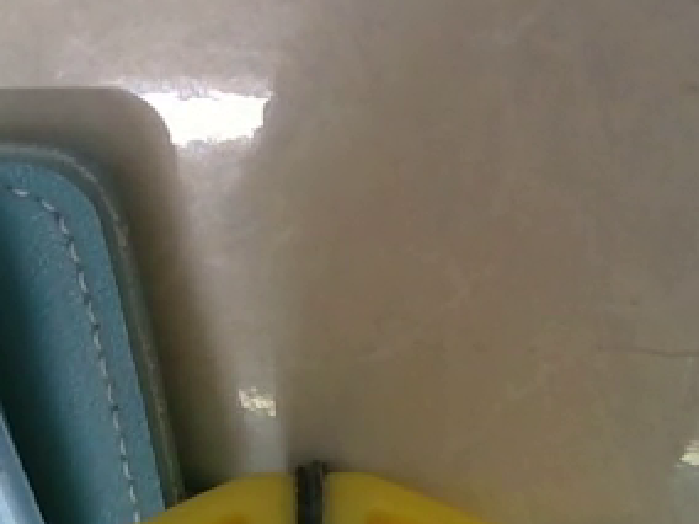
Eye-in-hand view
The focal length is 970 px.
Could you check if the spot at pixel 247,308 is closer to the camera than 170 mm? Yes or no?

Yes.

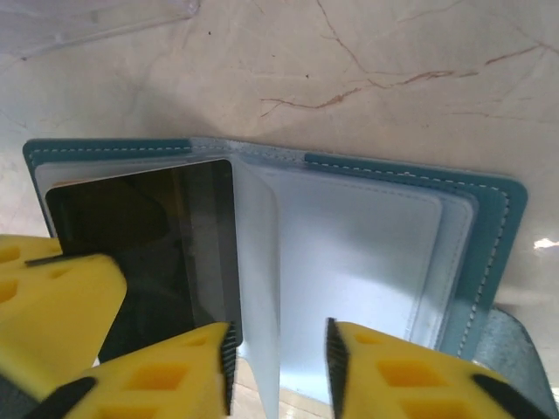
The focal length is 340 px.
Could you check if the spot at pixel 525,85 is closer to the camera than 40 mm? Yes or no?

No.

